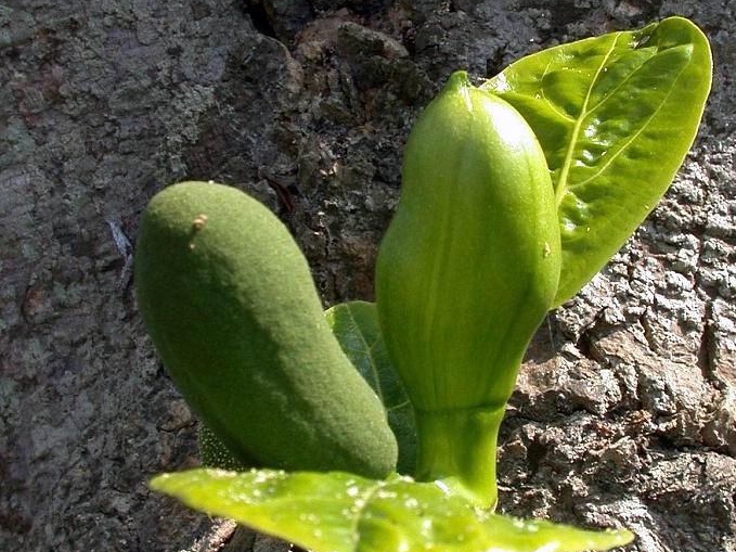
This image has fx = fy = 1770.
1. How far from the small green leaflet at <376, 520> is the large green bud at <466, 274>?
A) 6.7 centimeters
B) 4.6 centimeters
B)
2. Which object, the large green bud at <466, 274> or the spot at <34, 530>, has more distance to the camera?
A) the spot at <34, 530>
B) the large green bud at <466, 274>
A)
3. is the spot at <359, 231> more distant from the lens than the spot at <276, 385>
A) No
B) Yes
B)
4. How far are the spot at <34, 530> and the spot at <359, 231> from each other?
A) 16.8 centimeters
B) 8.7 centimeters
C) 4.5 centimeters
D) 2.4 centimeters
B)
